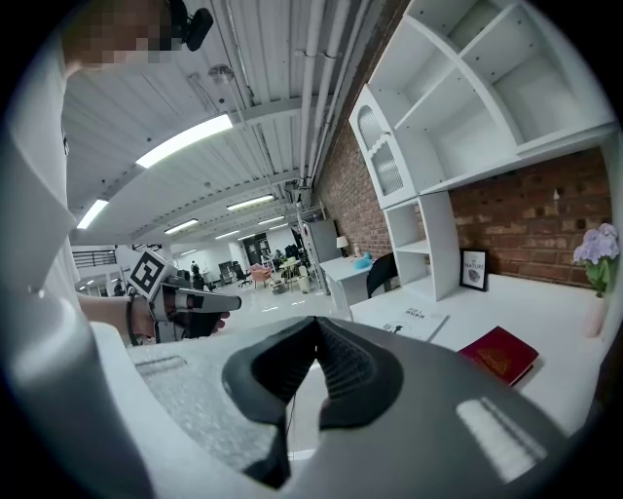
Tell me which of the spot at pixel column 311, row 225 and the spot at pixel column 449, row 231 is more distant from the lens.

the spot at pixel column 311, row 225

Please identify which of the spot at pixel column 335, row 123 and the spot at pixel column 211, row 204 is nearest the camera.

the spot at pixel column 335, row 123

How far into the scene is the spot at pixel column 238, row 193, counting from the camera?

approx. 3.02 metres

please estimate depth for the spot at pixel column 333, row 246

approx. 2.82 metres

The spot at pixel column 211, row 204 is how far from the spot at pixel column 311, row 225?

approx. 2.45 metres

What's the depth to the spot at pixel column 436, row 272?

approx. 0.57 metres

